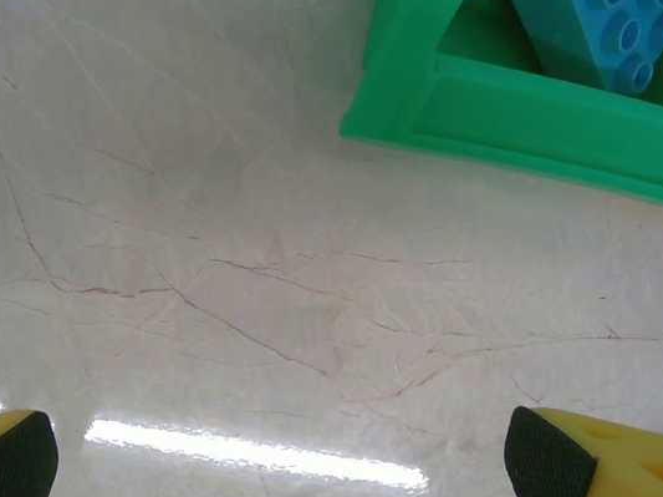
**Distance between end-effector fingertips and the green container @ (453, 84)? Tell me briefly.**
Something like 0.089 meters.

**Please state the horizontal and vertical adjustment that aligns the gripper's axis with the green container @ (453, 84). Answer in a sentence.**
You'd move 0.041 meters to the right and 0.057 meters up.

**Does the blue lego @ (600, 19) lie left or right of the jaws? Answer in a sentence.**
That's right.

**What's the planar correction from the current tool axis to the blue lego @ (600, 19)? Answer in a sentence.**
The alignment correction needed for the blue lego @ (600, 19) in the gripper's own frame is 0.087 meters to the right and 0.071 meters up.

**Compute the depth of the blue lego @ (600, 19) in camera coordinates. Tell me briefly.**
Roughly 0.131 meters.

